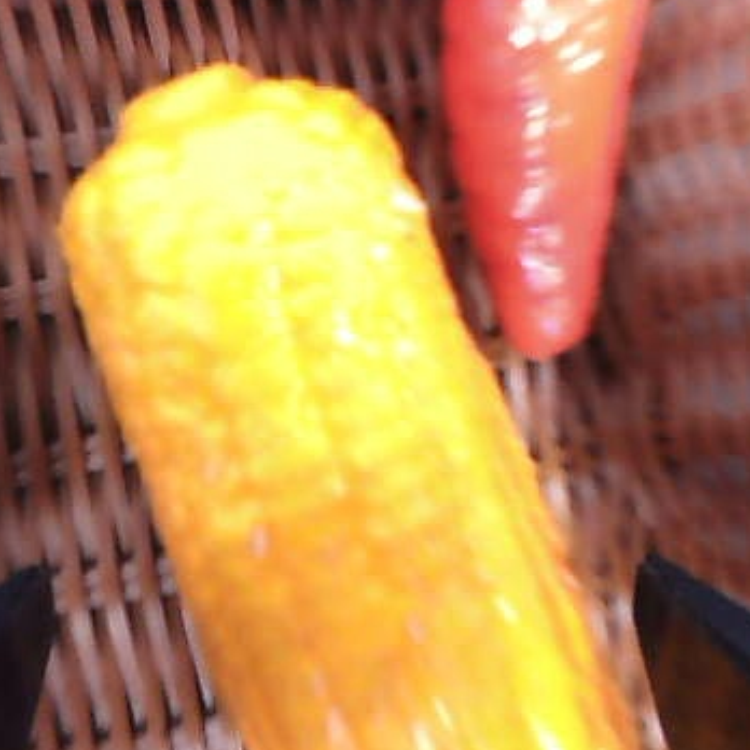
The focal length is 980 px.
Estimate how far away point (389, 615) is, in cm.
10.9
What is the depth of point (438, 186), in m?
0.160
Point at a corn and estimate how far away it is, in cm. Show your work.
Position in the image: (382, 593)
Edge pixels: (173, 559), (515, 435)
Apparent size = √((515 − 173)² + (559 − 435)²) = 364 px
Actual size ≈ 4.4 cm
Distance from the camera = focal length × actual size / apparent size = 980 × 4.4 / 364 = 11.8 cm
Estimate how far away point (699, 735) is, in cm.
10.3
